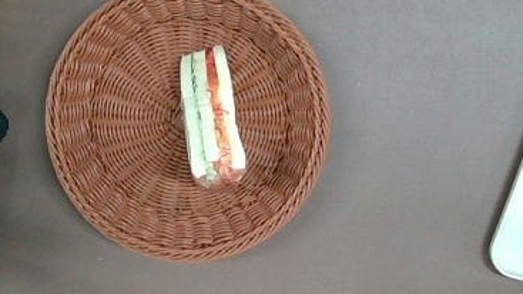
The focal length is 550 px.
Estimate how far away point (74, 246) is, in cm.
65.0
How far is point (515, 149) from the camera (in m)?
0.614
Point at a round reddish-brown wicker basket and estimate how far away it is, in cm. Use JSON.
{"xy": [113, 127], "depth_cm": 60.9}
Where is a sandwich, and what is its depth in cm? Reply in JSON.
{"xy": [211, 116], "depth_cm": 52.0}
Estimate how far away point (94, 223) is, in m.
0.589
